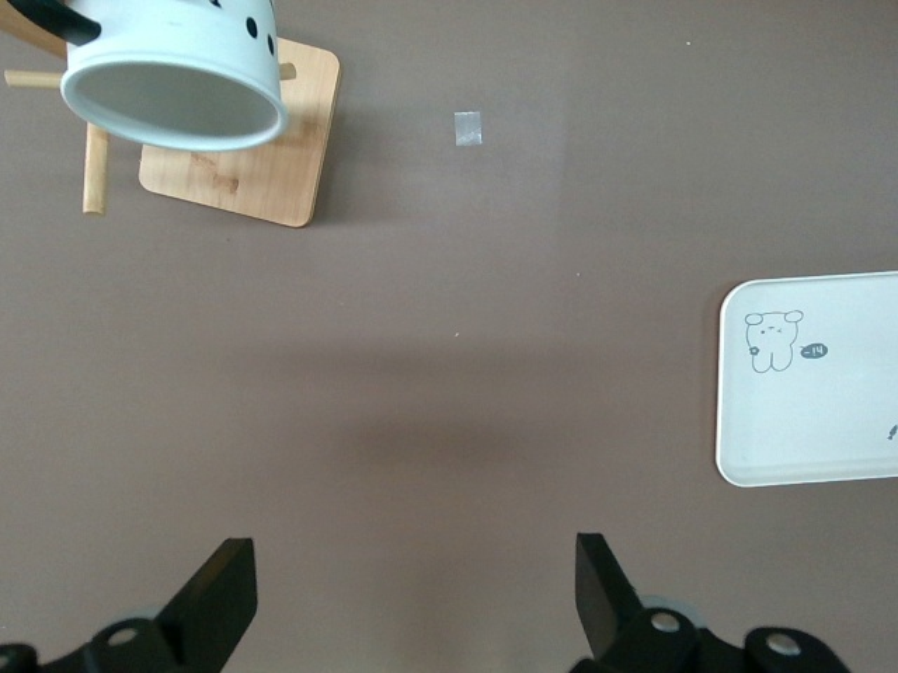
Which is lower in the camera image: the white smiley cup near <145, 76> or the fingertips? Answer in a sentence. In the camera image, the fingertips appear lower than the white smiley cup near <145, 76>.
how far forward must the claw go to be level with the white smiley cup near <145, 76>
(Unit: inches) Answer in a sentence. For the fingertips to be even with the white smiley cup near <145, 76>, the arm must advance 4.2 inches.
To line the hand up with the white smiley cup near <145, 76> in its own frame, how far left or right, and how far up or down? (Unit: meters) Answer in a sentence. The alignment correction needed for the white smiley cup near <145, 76> in the end effector's frame is 0.136 meters to the left and 0.180 meters up.
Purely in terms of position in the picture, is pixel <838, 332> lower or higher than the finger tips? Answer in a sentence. Pixel <838, 332> is higher in the picture.
